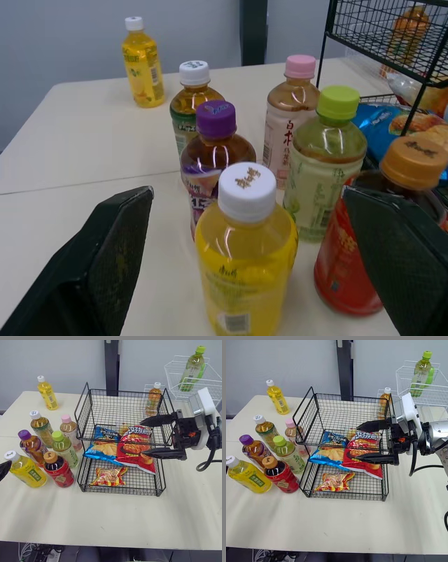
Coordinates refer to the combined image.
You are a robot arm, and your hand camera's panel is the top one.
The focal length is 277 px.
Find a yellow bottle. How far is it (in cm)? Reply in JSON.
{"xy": [245, 266], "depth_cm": 14.9}
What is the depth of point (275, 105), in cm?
29.1
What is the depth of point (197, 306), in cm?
23.8
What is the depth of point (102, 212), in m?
0.073
